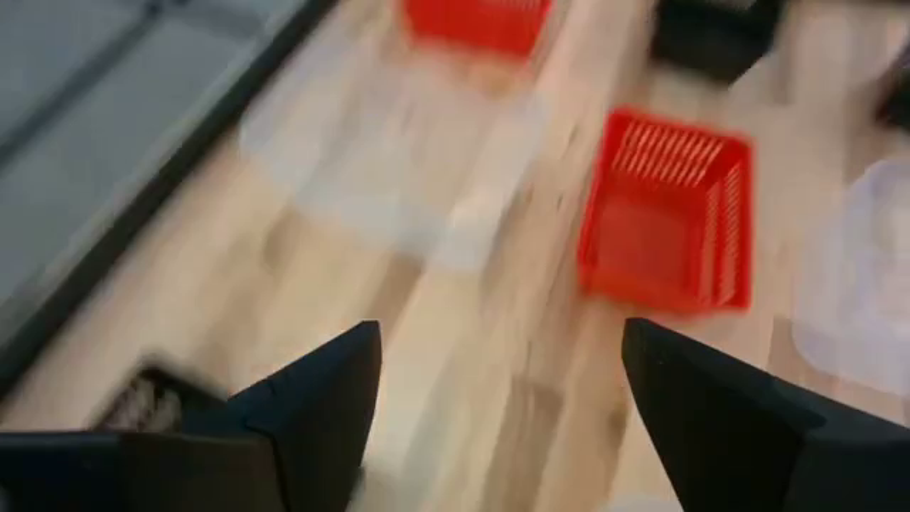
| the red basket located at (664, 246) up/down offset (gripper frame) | down by 6.2 cm |
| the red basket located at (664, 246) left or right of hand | right |
